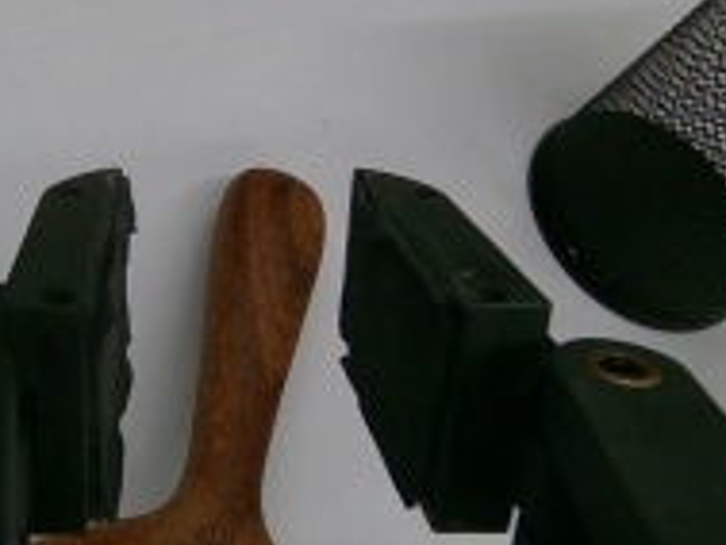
Input: Find the real distance, not the image one, between the spot at pixel (485, 424) and the spot at pixel (297, 44).
Output: 8.7 in
Input: Is the distance from the camera to the spot at pixel (716, 285) smaller than the distance from the camera to the spot at pixel (209, 527)? (Y/N)
Output: N
Input: Give the depth of the spot at pixel (328, 78) relative to the camera.
Output: 11.1 in
Input: Quick one: depth of the spot at pixel (485, 424)?
Output: 3.3 in
Input: Report the depth value at the spot at pixel (332, 63).
Output: 11.2 in
Input: For this image, determine the depth of the spot at pixel (297, 44).
Output: 11.1 in
Input: What's the spatial distance between the spot at pixel (282, 543) and the spot at pixel (209, 527)?
Output: 1.8 in
Input: What distance is the spot at pixel (282, 543) from the camera at?
Output: 8.2 in
